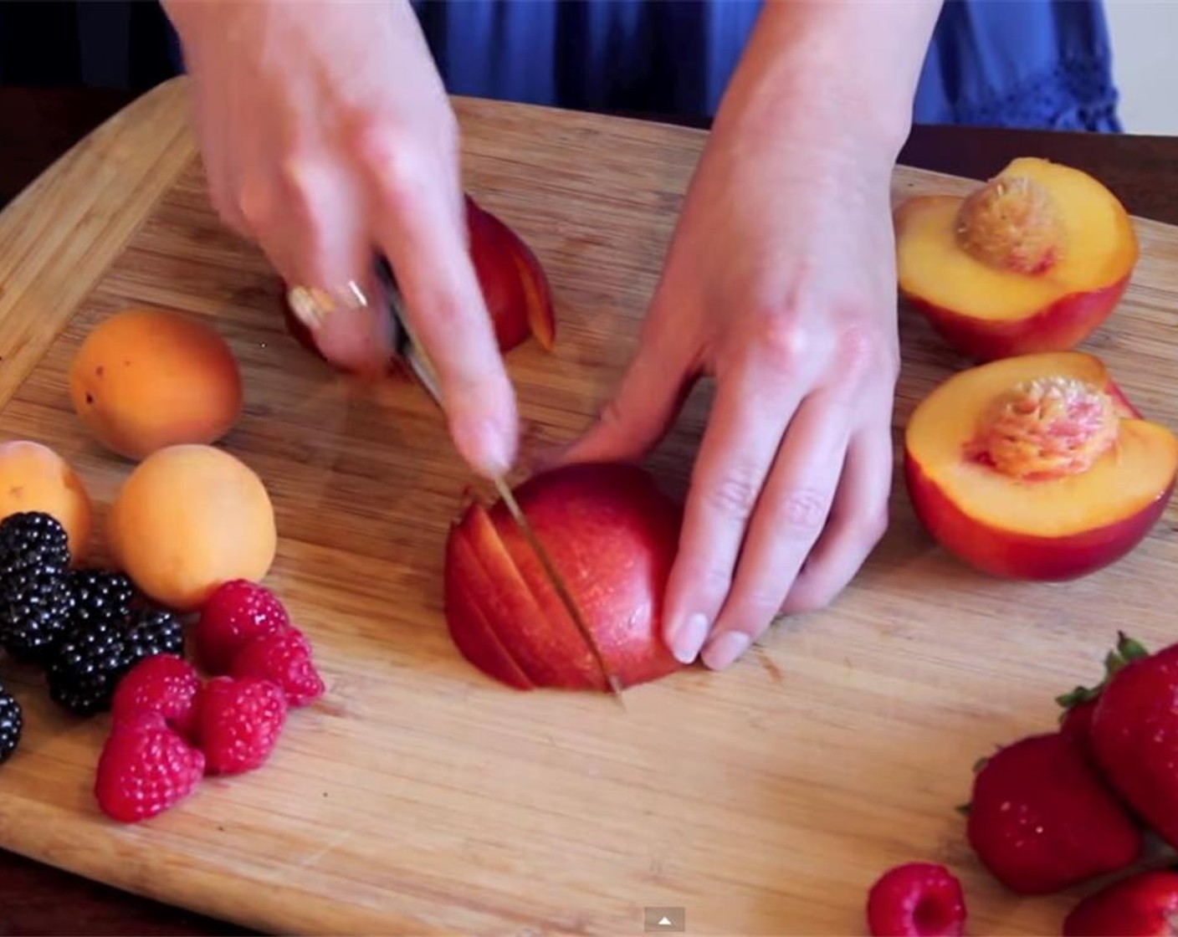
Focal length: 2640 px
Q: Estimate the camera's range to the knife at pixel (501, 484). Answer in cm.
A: 65.4
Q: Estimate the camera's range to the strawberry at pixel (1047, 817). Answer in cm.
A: 60.8
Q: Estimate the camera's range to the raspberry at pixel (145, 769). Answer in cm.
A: 62.0
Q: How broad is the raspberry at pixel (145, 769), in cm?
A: 2.3
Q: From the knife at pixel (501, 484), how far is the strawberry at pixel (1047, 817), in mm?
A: 156
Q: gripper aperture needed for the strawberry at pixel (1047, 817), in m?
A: 0.036
